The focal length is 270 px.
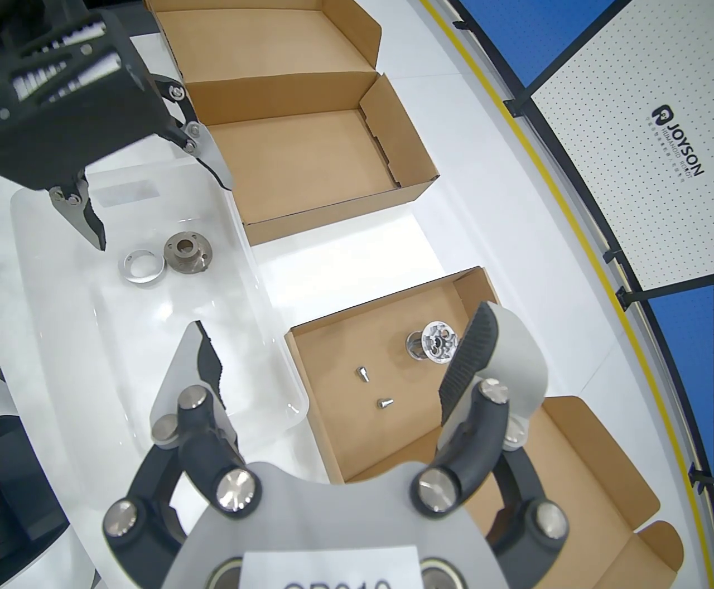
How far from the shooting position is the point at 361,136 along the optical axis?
48.1 cm

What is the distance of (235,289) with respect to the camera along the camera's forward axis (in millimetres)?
353

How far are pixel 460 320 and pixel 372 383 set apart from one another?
7.44 inches

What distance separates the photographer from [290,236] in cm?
39.7

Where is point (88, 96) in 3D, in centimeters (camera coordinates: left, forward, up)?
(8.4, 8.0, 6.4)

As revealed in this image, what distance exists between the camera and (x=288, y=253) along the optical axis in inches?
15.35

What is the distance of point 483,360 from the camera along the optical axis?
0.08 meters

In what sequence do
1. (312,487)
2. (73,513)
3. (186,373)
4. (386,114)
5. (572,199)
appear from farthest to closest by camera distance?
1. (572,199)
2. (386,114)
3. (73,513)
4. (186,373)
5. (312,487)

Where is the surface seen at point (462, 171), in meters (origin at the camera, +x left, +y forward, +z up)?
(-0.634, 1.421, 0.654)

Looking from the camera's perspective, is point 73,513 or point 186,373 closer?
point 186,373

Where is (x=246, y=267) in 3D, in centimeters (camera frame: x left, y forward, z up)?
(10.6, 28.7, 2.5)

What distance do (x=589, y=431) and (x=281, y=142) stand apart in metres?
0.60

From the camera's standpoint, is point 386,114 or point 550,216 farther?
point 550,216

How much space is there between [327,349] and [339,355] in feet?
0.06

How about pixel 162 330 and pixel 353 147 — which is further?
pixel 353 147

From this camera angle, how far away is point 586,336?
4.774ft

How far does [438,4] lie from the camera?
5.639 feet

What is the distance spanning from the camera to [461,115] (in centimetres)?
151.9

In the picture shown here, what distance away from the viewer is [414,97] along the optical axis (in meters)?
1.44

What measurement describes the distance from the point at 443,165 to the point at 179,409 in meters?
1.59

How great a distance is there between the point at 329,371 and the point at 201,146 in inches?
11.43

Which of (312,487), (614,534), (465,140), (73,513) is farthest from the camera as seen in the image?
(465,140)

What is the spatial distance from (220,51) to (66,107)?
1.377 ft
